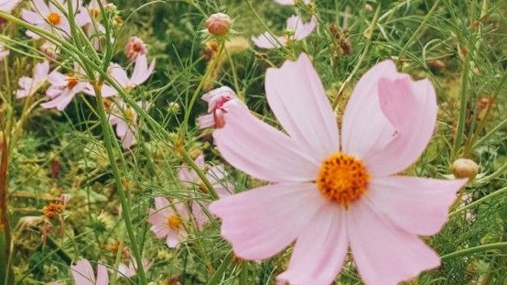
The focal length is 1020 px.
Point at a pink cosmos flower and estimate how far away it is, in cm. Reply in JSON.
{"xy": [336, 179], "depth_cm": 31.3}
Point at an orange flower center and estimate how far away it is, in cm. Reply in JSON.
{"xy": [342, 179], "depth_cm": 31.3}
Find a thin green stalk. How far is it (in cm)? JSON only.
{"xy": [127, 217], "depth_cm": 38.0}
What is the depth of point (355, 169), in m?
0.32
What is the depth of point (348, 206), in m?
0.31
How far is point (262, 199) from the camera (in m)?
0.31
